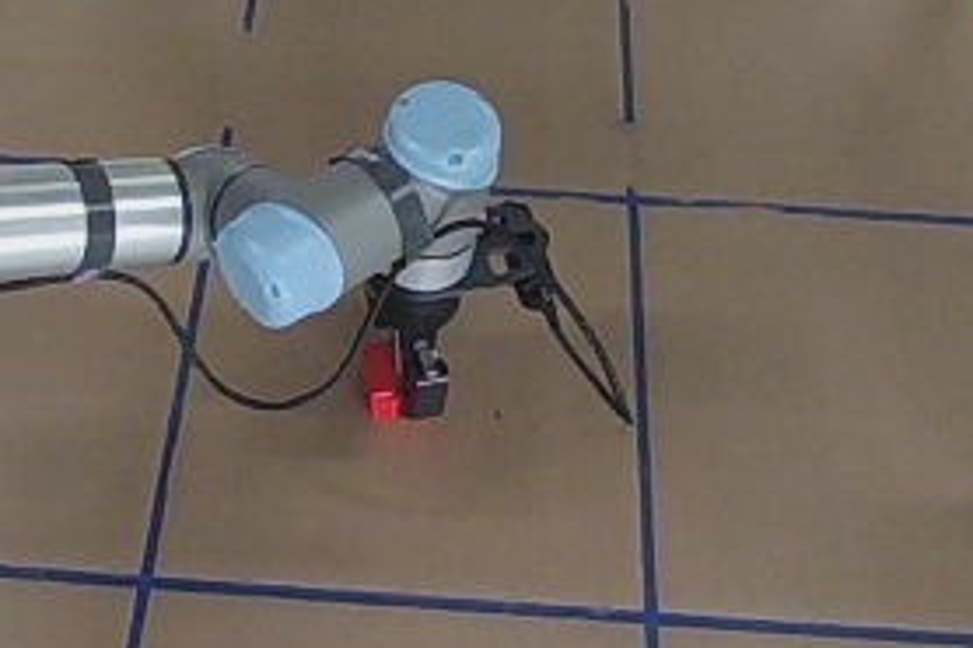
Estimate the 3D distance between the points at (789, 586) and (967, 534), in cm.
15.9
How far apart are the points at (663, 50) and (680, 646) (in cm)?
61.9
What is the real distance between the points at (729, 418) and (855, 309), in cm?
16.9
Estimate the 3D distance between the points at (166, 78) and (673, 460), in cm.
62.8
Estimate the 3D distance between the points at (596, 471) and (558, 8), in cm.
53.3
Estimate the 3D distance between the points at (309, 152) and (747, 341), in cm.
45.0
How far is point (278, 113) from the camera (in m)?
1.300
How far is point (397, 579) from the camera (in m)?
1.024
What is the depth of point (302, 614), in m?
1.008
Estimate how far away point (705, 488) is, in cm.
107.0
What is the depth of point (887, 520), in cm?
105.6
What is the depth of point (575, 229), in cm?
121.9
